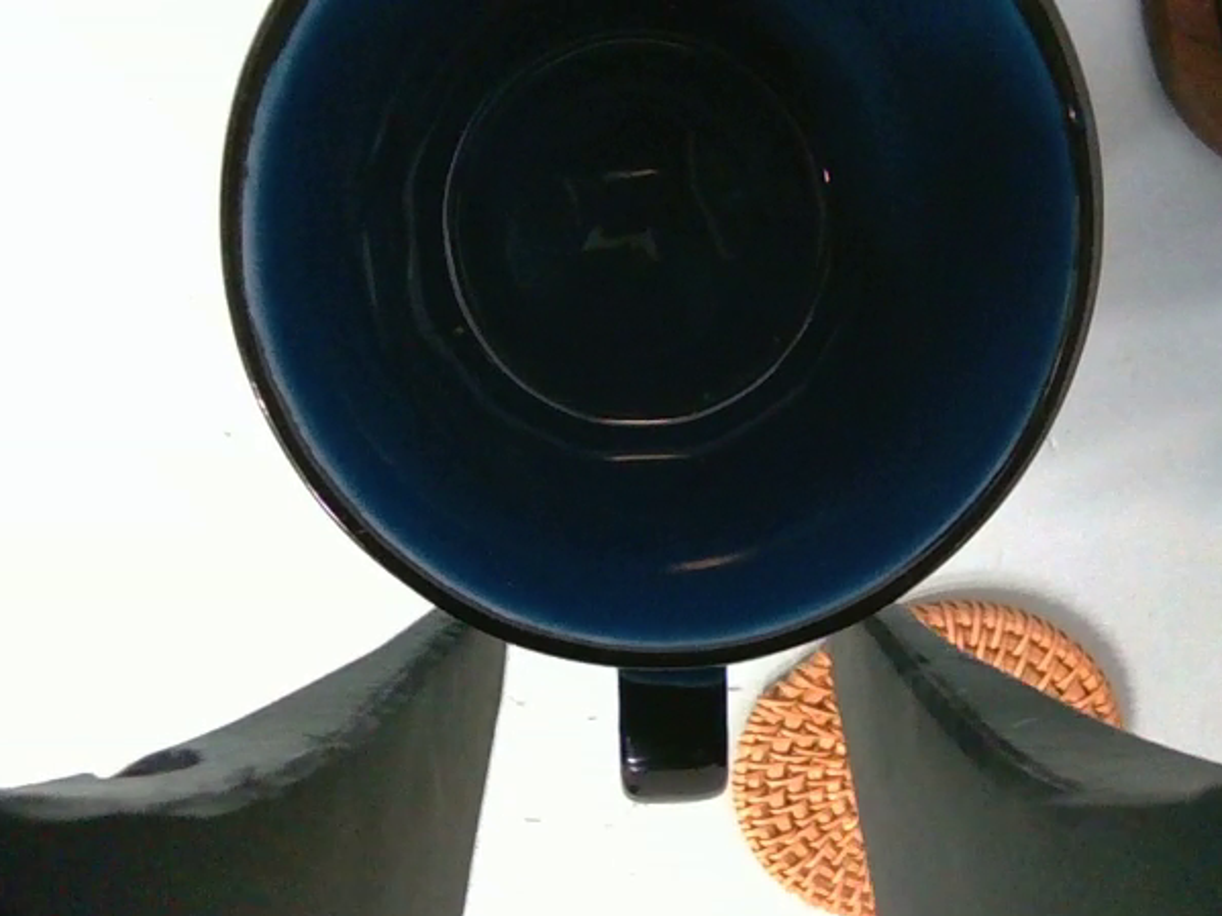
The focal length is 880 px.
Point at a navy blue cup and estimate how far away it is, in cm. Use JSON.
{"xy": [659, 245], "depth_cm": 14.6}
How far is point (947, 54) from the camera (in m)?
0.098
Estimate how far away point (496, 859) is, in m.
0.231
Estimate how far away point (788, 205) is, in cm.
14.4
